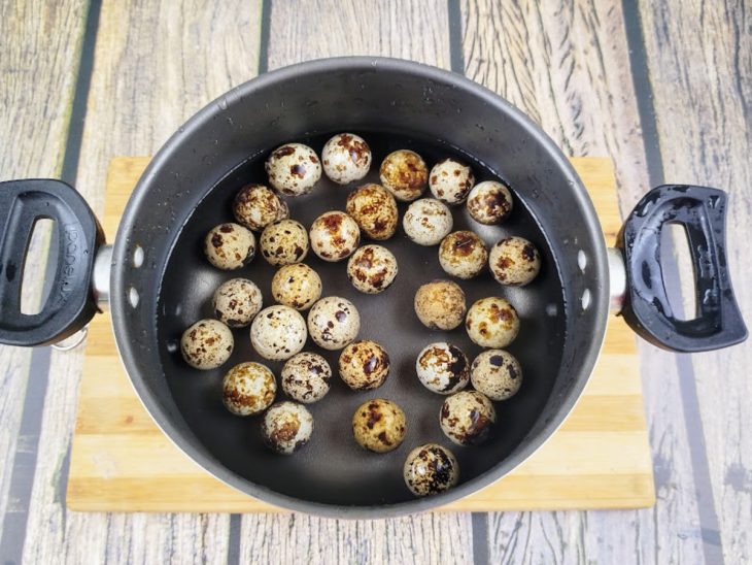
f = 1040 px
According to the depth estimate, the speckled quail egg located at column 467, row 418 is 56 centimeters from the camera.
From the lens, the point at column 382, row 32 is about 75 centimeters away.
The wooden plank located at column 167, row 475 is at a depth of 61 centimeters.
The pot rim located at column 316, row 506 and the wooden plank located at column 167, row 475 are 16 centimeters apart.
